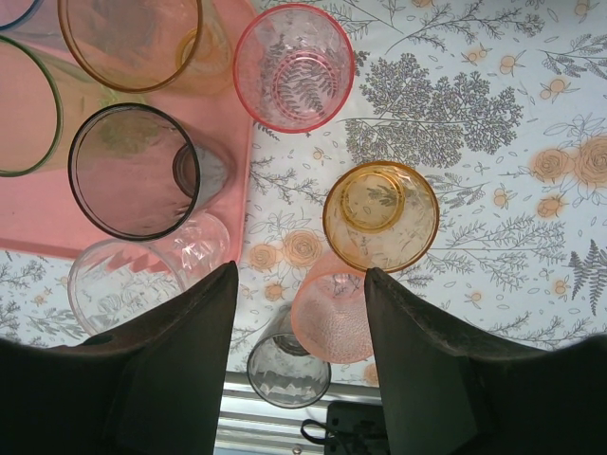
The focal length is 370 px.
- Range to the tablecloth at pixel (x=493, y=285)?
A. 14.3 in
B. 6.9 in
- A
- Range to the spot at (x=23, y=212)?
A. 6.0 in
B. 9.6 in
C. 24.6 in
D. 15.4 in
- D
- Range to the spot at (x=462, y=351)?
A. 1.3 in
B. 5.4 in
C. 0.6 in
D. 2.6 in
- D
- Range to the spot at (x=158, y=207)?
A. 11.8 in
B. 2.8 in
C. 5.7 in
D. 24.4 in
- A
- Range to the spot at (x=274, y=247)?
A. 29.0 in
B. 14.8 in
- B
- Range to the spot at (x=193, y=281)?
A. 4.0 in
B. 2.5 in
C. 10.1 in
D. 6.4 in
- C
